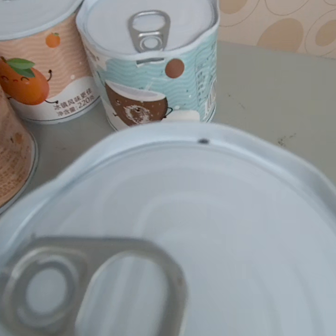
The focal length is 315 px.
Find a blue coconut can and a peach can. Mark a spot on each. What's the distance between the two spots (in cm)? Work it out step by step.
Blue coconut can: pixel (150, 56), depth ~ 14.3 cm
Peach can: pixel (23, 36), depth ~ 15.6 cm
Difference in the image plane ~ 6.6 cm
Depth difference = 15.6 - 14.3 = 1.3 cm
Straight-line distance = sqrt(difference in the image plane**2 + depth difference**2) = sqrt(6.6**2 + 1.3**2) = 6.7 cm
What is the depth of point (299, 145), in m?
0.19
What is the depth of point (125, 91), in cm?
15.9
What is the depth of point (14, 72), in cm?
17.2
